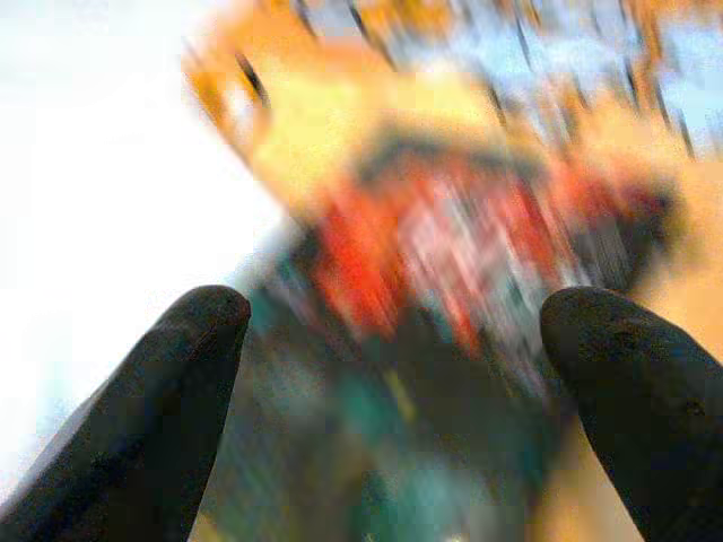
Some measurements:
<question>What distance separates the spot at (590, 342) from the spot at (425, 46)? (in inches)</question>
<answer>I get 14.2 in.</answer>
<question>What distance separates the spot at (647, 206) from the spot at (286, 184)? (in inches)</question>
<answer>I get 6.6 in.</answer>
<question>What distance separates the spot at (427, 470) from the spot at (490, 174)? (in inches)</question>
<answer>I get 5.4 in.</answer>
<question>distance camera the spot at (427, 470)
(in inches)</question>
<answer>The depth is 5.1 in.</answer>
<question>quick q: the spot at (590, 342) under 7 in from the cam? Answer yes or no.</question>
<answer>Yes</answer>
<question>what depth is the spot at (425, 46) at
(in inches)</question>
<answer>Looks like 15.1 in.</answer>
